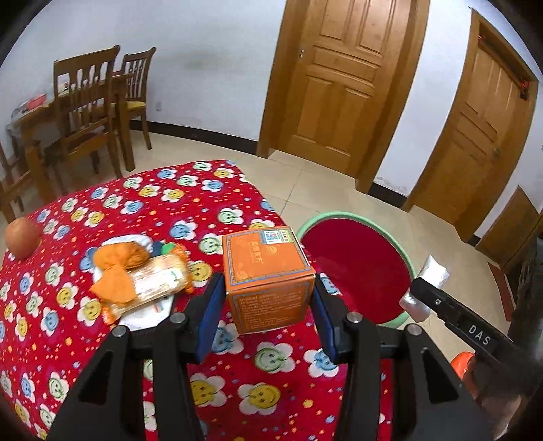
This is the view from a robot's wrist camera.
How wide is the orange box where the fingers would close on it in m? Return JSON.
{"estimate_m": 0.042}
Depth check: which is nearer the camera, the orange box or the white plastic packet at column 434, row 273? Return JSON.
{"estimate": "orange box"}
